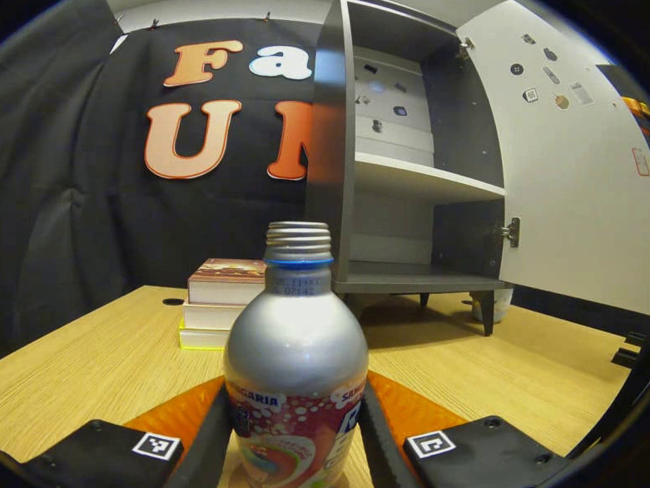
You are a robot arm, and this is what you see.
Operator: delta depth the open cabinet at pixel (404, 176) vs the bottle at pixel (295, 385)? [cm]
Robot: 34.9 cm
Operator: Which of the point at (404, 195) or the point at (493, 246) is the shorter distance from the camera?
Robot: The point at (493, 246)
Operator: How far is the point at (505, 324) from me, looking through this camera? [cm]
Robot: 54.4 cm
